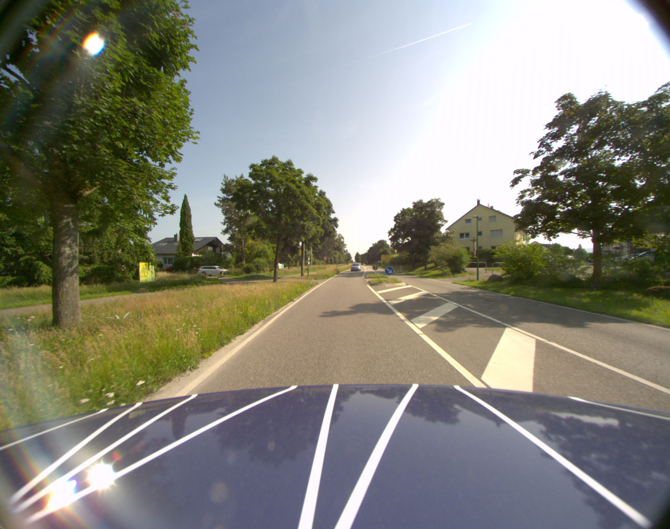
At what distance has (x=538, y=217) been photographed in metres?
10.9

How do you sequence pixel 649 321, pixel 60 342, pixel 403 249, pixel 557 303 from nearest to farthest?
1. pixel 60 342
2. pixel 649 321
3. pixel 557 303
4. pixel 403 249

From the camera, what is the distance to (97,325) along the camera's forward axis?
18.2 ft

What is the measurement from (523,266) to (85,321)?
19.1m

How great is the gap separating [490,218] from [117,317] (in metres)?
48.9

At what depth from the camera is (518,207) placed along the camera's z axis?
11720 mm

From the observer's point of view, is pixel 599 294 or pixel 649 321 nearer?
pixel 649 321

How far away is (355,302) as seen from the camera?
9784 mm

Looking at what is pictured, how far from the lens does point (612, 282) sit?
415 inches

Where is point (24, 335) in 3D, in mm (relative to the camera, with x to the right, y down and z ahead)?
(-6155, 1340, 4640)

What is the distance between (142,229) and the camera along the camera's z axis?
6020 millimetres

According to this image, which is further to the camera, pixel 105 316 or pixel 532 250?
pixel 532 250

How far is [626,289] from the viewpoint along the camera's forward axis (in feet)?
33.1

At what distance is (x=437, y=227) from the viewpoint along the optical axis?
30.0 metres

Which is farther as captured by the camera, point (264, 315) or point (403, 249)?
point (403, 249)

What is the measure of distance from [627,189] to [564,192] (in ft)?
5.42

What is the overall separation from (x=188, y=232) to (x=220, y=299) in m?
40.7

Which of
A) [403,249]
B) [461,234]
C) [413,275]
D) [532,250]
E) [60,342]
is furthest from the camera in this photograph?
[461,234]

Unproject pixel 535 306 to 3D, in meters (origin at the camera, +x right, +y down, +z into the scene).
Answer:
(7.41, 1.45, 8.77)

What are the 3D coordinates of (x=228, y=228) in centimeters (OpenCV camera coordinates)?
(-1764, -629, 3838)

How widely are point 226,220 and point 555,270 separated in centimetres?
4169

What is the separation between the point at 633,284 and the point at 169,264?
56.3 m

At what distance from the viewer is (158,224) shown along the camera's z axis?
513 cm
